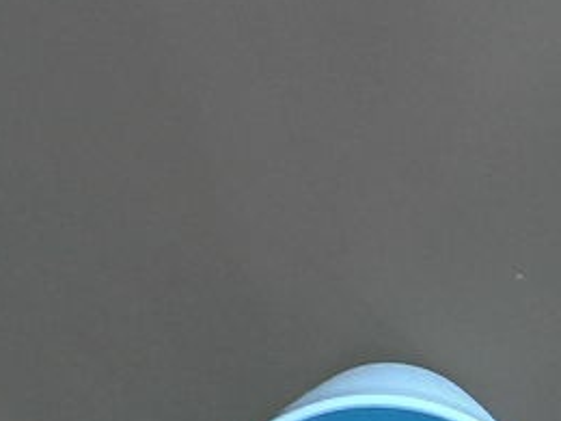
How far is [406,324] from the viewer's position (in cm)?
26.1

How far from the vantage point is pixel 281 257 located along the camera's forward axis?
0.27m

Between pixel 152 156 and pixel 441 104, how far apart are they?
0.257 ft

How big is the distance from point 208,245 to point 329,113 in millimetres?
48

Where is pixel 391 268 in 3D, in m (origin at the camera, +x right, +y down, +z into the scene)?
(0.029, 0.015, 0.261)

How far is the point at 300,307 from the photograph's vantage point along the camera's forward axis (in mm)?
265

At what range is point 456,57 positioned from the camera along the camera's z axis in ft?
0.84

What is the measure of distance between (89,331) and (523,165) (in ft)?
0.41

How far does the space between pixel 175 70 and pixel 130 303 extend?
0.210ft

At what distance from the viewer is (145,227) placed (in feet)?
0.89

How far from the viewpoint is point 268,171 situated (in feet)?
0.87

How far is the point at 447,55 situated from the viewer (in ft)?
0.84

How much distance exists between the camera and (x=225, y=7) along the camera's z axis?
10.38 inches

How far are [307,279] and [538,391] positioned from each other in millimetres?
65

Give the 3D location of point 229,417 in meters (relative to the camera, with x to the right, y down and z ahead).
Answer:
(-0.013, 0.055, 0.269)

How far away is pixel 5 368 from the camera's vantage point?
27.8 centimetres

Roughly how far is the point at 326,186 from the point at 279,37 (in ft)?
0.14

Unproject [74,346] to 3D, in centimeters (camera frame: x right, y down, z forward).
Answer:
(-5.6, 3.7, 27.5)
